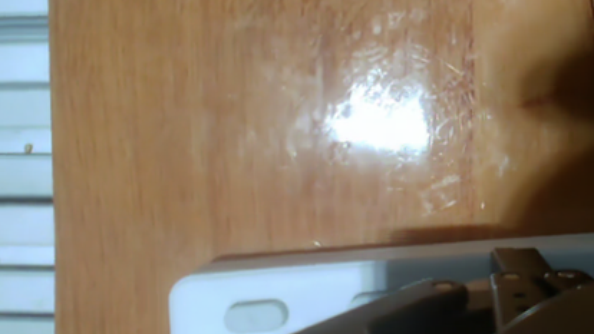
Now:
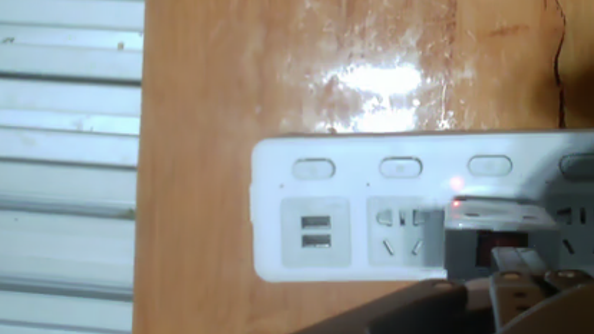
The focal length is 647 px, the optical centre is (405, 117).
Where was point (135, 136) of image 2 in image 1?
[53, 273]
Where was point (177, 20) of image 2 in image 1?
[94, 112]
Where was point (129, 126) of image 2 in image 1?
[47, 257]
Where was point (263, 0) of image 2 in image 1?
[209, 77]
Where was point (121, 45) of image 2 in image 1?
[29, 147]
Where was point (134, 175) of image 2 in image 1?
[52, 328]
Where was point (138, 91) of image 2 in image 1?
[51, 212]
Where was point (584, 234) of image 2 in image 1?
out of view
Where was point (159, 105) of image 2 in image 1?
[79, 231]
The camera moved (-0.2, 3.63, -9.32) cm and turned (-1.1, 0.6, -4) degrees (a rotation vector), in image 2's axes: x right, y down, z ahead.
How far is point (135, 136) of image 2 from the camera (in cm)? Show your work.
Same point in image 1: (53, 273)
Lens distortion: small
Without the rotation = (53, 273) rotated by (1.1, -0.6, 4) degrees = (36, 236)
Parallax in y = 236 - 136 = 100 px
Pixels from centre = 236 - 117 = 119 px
Depth = (focal length * move down - pixels from centre * move ahead) / parallax = (647 * 3.63 - 119 * (-9.32)) / 100 = (2348.61 - (-1109.08)) / 100 = 3457.69 / 100 = 34.6 cm
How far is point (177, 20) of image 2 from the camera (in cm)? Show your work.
Same point in image 1: (94, 112)
Lens distortion: small
Without the rotation = (94, 112) rotated by (1.1, -0.6, 4) degrees = (87, 77)
Parallax in x = 87 - 177 = -90 px
Pixels from centre = 87 - 405 = -318 px
Depth = (focal length * move right - pixels from centre * move ahead) / parallax = (647 * (-0.2) - (-318) * (-9.32)) / (-90) = (-129.4 - 2963.76) / (-90) = -3093.16 / (-90) = 34.4 cm
